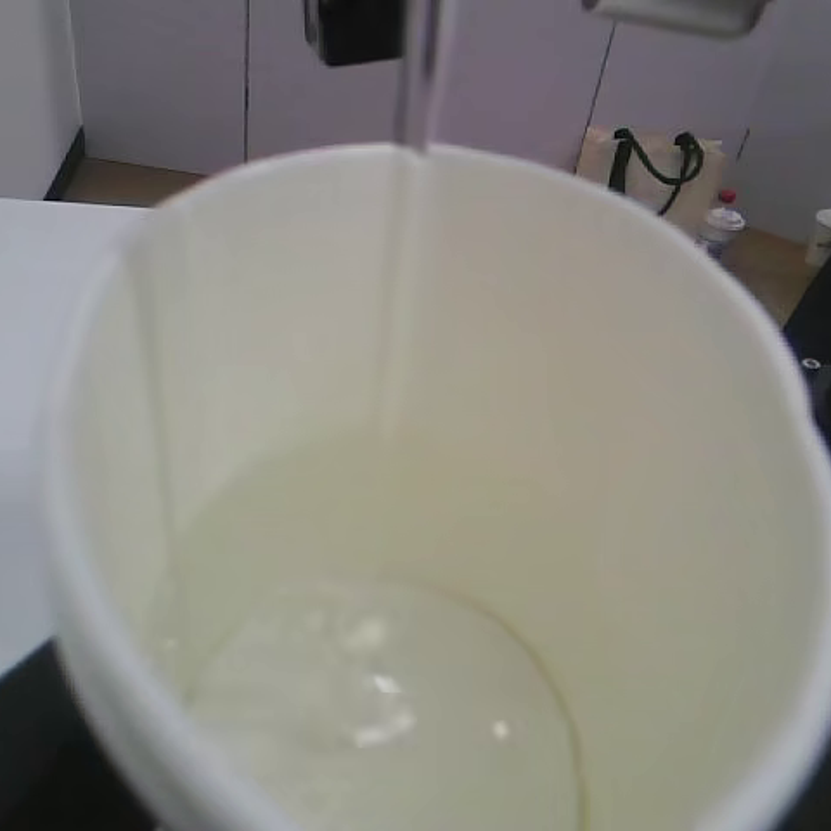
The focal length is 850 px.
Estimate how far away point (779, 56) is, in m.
1.89
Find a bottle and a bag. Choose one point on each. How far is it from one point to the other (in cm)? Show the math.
Bottle: at (726, 220), depth ≈ 192.0 cm
Bag: at (670, 173), depth ≈ 200.0 cm
Gap across the image ≈ 15.7 cm
Depth gap = 200.0 - 192.0 = 8.0 cm
Total distance = sqrt(gap across the image^2 + depth gap^2) = sqrt(15.7^2 + 8.0^2) = 17.6 cm
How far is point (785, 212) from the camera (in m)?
2.13
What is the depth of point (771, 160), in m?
2.04
